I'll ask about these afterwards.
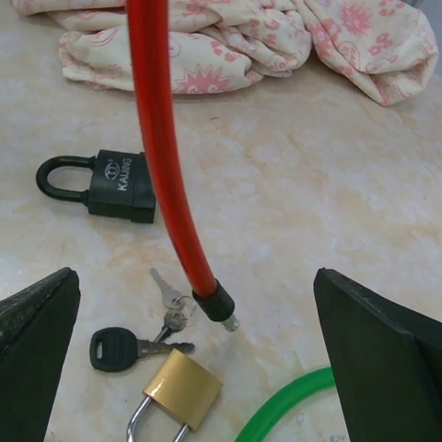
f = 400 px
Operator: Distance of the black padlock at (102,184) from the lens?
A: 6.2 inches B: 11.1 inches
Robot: B
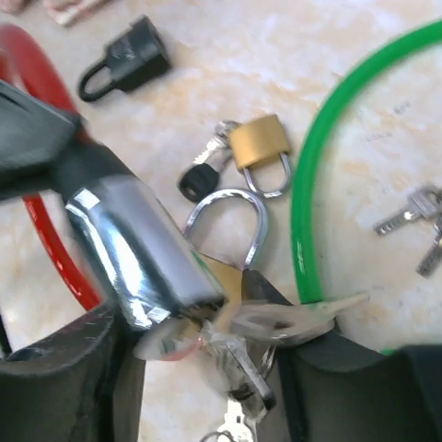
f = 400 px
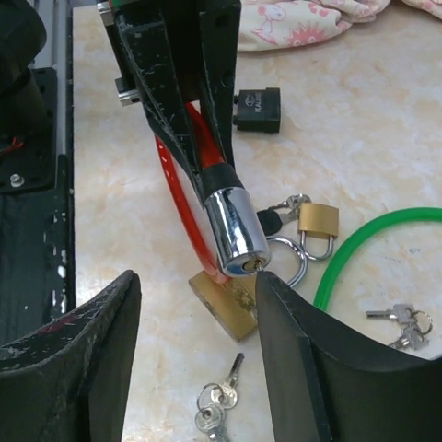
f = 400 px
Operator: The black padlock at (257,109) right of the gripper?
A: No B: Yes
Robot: B
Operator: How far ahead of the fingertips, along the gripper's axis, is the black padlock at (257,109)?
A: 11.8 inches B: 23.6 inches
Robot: A
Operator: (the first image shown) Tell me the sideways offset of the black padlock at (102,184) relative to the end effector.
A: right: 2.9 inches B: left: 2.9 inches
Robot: B
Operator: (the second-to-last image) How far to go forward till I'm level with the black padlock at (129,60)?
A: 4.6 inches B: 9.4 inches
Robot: B
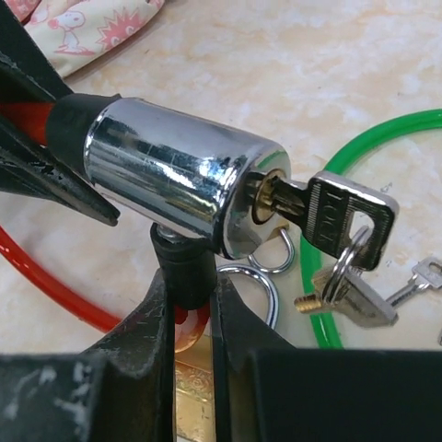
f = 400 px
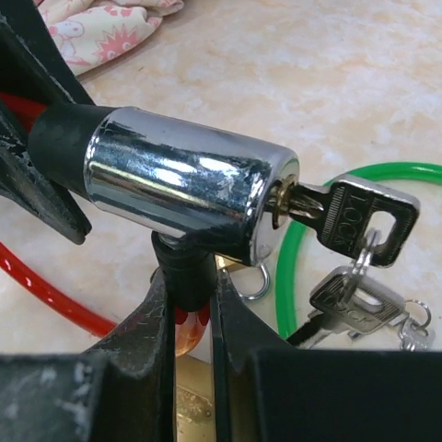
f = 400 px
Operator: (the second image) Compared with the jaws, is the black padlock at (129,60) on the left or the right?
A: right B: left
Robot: B
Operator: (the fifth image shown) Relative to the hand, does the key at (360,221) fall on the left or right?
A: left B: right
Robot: B
